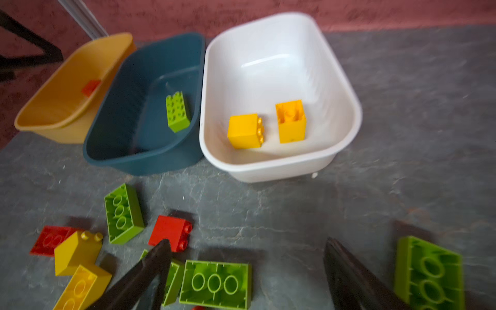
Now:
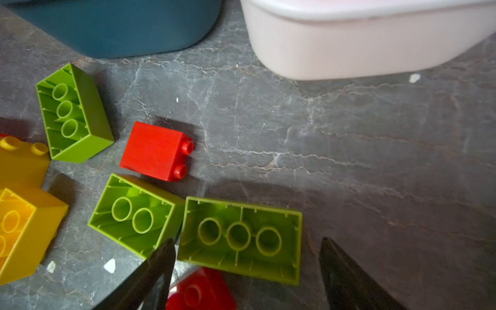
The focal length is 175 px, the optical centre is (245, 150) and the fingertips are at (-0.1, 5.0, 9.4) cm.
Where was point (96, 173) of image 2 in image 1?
[131, 250]
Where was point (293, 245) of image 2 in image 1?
[244, 285]
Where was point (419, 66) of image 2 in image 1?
[315, 169]
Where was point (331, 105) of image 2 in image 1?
[270, 194]
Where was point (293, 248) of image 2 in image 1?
[244, 287]
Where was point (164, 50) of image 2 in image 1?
[176, 168]
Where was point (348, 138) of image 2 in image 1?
[281, 214]
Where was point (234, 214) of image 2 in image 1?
[213, 269]
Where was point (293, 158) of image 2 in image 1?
[250, 230]
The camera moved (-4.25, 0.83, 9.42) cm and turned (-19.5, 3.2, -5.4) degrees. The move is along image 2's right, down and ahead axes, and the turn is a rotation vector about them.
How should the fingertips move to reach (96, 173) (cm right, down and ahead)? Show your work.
Same point in image 1: (131, 250)
Lens distortion: small
With the camera's turn undone = (131, 250) rotated by (19.5, -3.2, 5.4) degrees = (125, 174)
Parallax in x = 125 - 96 = 29 px
Pixels from centre = 125 - 245 = -120 px
Depth = (focal length × move right - pixels from centre × move ahead) / parallax = (175 × (-4.25) - (-120) × 9.42) / 29 = (-743.75 - (-1130.4)) / 29 = 386.65 / 29 = 13.3 cm
Right of the camera = (x - centre x) × depth / focal length = (96 - 245) × 13.3 / 175 = -11.3 cm
Down from the camera = (y - centre y) × depth / focal length = (173 - 150) × 13.3 / 175 = 1.7 cm
From the fingertips = (right, down, depth) - fingertips = (-11.3, 1.7, 13.3) - (-0.1, 5.0, 9.4) = (-11.2, -3.3, 3.9) cm
Between the fingers? no
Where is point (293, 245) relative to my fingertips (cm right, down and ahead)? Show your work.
Same point in image 1: (244, 285)
Lens distortion: small
With the camera's turn undone = (244, 285) rotated by (19.5, -3.2, 5.4) degrees = (227, 207)
Parallax in x = 227 - 293 = -66 px
Pixels from centre = 227 - 245 = -18 px
Depth = (focal length × move right - pixels from centre × move ahead) / parallax = (175 × (-4.25) - (-18) × 9.42) / (-66) = (-743.75 - (-169.56)) / (-66) = -574.19 / (-66) = 8.7 cm
Right of the camera ≈ 2.4 cm
Down from the camera ≈ 4.4 cm
From the fingertips = (right, down, depth) - fingertips = (2.4, 4.4, 8.7) - (-0.1, 5.0, 9.4) = (2.5, -0.6, -0.7) cm
Between the fingers? maybe
